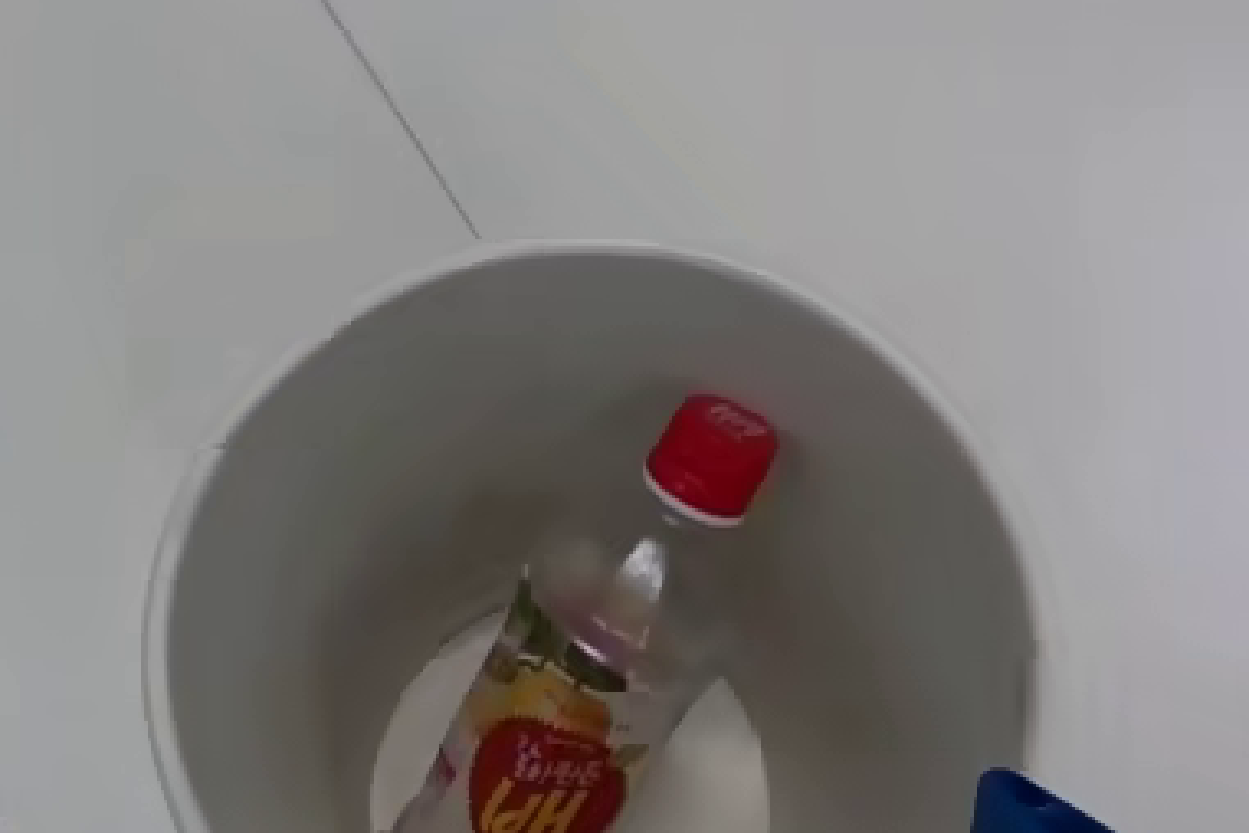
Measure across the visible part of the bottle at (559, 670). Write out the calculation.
Physical size ≈ 5.6 cm
Edge pixels: (500, 640), (669, 727)
Apparent size = √((669 − 500)² + (727 − 640)²) = 190 px
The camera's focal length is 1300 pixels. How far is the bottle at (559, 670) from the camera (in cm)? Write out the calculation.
Distance from the camera = focal length × physical size / apparent size = 1300 × 5.6 / 190 = 38.3 cm
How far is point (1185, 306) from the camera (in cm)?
58.4
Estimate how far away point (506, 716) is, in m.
0.38
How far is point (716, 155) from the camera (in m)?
0.63
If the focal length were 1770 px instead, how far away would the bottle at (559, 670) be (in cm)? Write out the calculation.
Distance from the camera = focal length × physical size / apparent size = 1770 × 5.6 / 190 = 52.2 cm
